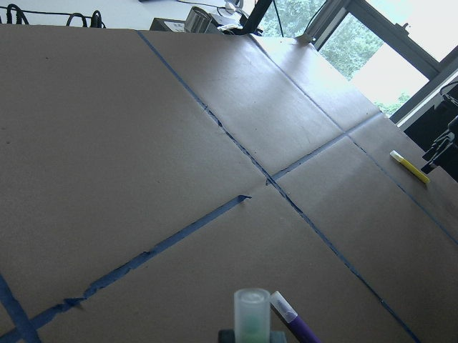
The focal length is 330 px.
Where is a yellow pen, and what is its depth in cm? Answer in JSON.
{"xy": [395, 155], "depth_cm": 93.8}
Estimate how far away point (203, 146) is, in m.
0.527
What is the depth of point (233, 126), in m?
0.611
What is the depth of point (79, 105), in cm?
44.7
